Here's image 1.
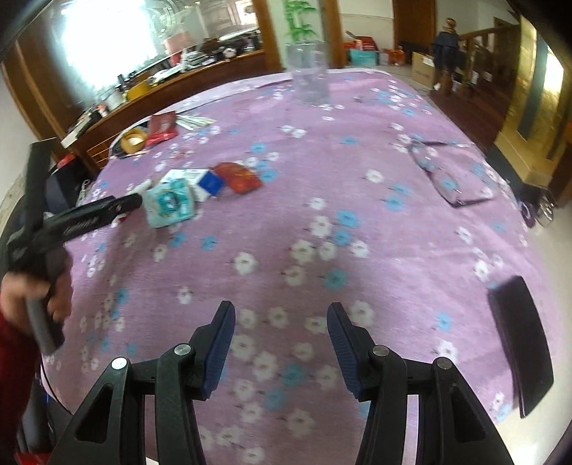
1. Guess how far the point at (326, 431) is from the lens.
5.1 inches
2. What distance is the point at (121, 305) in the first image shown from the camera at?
9.1 inches
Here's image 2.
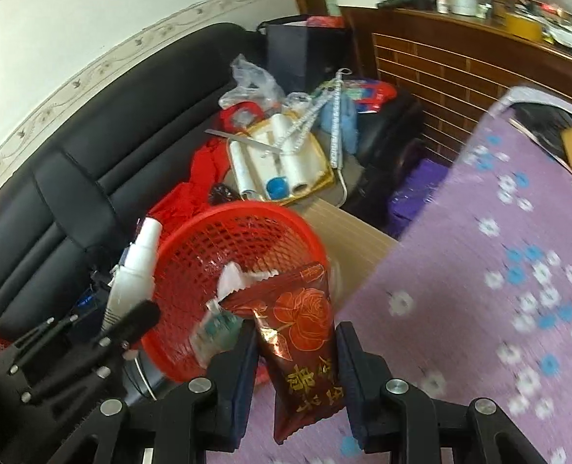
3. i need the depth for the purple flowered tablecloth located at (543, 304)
8.1 inches
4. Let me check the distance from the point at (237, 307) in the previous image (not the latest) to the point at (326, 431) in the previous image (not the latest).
5.8 inches
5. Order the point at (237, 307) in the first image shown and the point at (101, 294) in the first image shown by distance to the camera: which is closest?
The point at (237, 307) in the first image shown
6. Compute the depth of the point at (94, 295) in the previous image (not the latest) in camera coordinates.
9.7 inches
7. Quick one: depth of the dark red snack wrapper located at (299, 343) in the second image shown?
4.1 inches
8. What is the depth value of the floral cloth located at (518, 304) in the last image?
8.5 inches
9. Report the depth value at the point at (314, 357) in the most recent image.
4.1 inches
